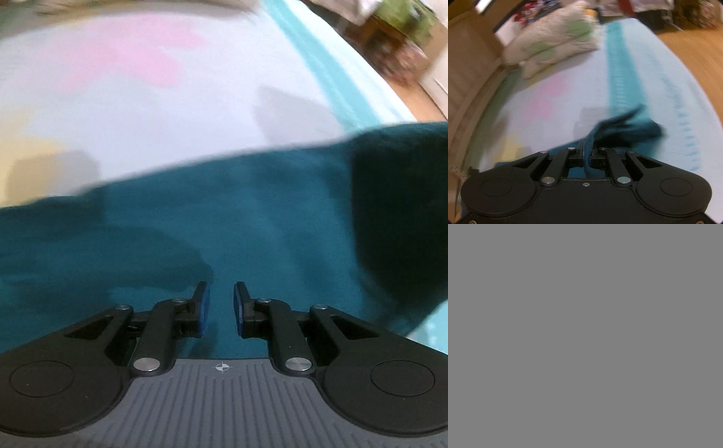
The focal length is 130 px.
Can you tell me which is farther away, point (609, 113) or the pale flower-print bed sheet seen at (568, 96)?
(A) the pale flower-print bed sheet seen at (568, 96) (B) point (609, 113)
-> A
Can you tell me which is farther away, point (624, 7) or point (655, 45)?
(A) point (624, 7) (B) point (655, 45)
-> A
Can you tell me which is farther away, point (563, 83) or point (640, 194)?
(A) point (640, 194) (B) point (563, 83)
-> B
